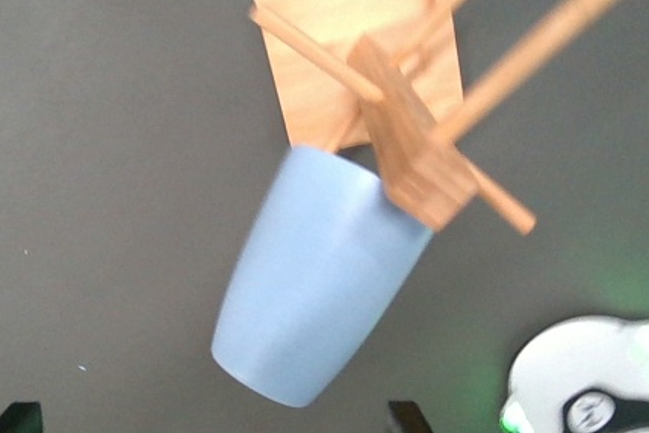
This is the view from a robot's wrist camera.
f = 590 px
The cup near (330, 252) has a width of 2.7 inches.
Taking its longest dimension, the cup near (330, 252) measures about 4.1 inches.
